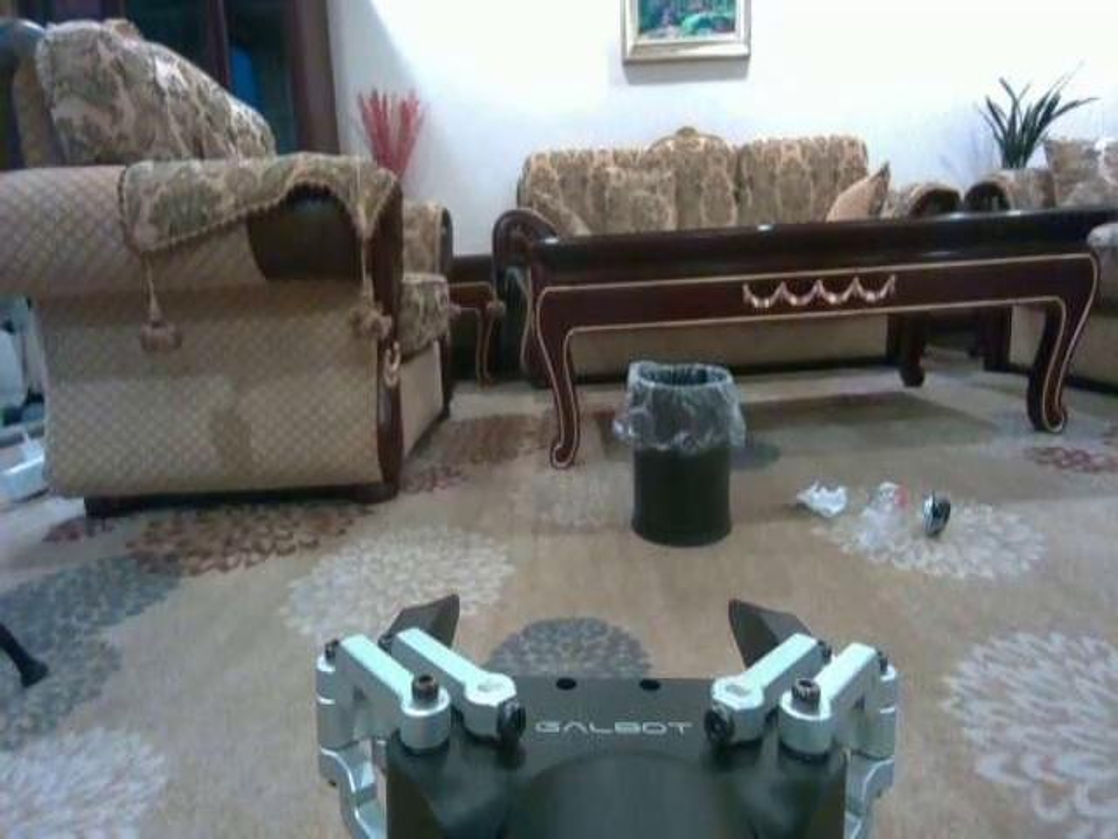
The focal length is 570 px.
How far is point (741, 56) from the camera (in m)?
3.417
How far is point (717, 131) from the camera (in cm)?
347.3
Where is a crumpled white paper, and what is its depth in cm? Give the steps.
Location: (820, 500)
Edges: (795, 498), (847, 502)
Span in the image = √((847 − 795)² + (502 − 498)²) = 52 px
True span ≈ 11.2 cm
Depth = focal length × true span / span in the image = 570 × 11.2 / 52 = 122.8 cm
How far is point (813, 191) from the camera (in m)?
3.210
